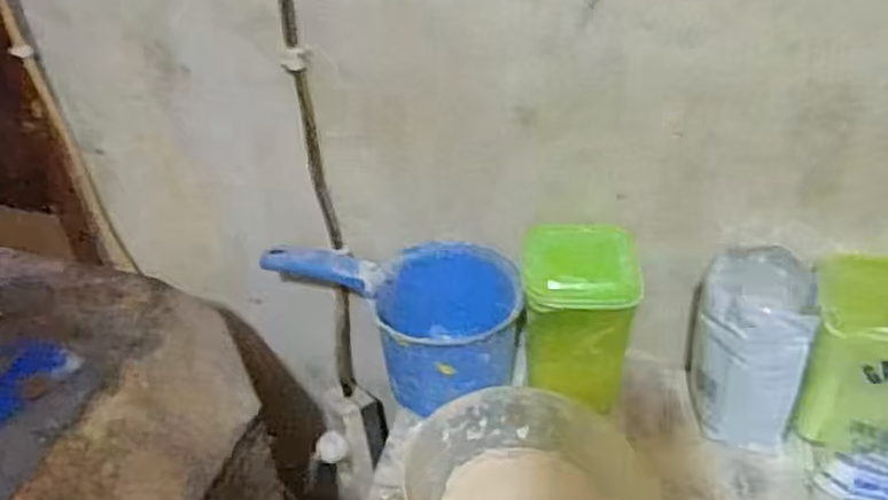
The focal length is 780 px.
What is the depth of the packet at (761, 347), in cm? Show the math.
Endpoints: (766, 245), (733, 445)
Physical size ≈ 18.1 cm
Size in pixels = √((766 - 733)² + (445 - 245)²) = 203 px
Depth = focal length · physical size / size in pixels = 780 · 18.1 / 203 = 69.5 cm
